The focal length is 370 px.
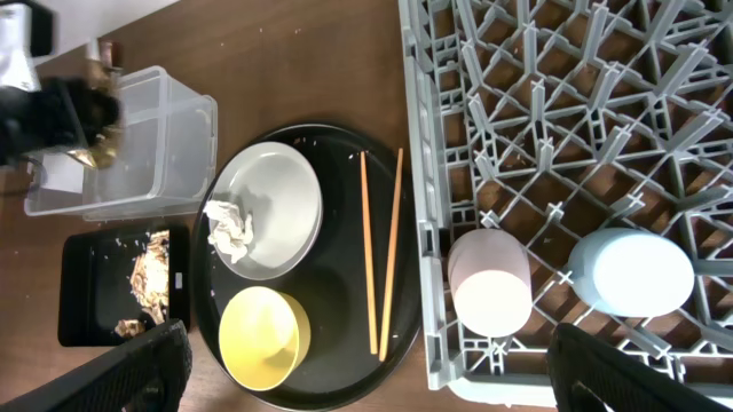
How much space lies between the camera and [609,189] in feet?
1.157

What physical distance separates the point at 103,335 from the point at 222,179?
36.8cm

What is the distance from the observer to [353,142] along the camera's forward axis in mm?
474

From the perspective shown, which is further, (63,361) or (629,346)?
(63,361)

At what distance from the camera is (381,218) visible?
44.8 cm

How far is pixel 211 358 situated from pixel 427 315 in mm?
370

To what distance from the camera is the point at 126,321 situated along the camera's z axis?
0.588 metres

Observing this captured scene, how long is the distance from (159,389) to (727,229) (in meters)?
0.415

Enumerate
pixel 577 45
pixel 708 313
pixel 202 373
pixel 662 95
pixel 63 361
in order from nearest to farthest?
pixel 708 313 < pixel 662 95 < pixel 577 45 < pixel 202 373 < pixel 63 361

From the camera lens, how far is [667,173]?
13.14 inches

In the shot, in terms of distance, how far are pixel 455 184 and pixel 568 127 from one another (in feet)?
0.413

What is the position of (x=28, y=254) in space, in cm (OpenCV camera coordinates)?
(-69.7, 10.2, 76.5)

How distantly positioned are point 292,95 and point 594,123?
383 millimetres

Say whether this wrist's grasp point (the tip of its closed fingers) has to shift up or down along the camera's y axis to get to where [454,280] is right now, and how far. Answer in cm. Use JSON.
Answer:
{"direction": "down", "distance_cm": 2.8}

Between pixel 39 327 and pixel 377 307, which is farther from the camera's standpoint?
pixel 39 327

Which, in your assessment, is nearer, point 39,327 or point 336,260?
point 336,260

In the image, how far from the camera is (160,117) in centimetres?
49.2

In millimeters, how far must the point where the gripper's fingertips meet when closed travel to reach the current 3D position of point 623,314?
266

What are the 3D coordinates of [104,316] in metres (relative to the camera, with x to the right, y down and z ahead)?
(-0.447, 0.192, 0.637)

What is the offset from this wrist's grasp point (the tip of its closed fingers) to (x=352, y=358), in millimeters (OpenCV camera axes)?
(-13, 147, 345)

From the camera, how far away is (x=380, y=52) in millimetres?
490

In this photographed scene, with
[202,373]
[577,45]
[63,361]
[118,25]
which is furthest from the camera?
[118,25]

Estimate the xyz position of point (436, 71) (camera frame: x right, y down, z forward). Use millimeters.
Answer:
(86, -156, 431)

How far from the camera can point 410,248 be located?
0.423 m

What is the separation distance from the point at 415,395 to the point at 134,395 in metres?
0.386

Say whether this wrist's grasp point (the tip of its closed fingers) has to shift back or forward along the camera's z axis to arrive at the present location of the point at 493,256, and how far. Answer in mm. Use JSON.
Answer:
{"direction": "forward", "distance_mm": 206}

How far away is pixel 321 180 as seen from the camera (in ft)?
1.617
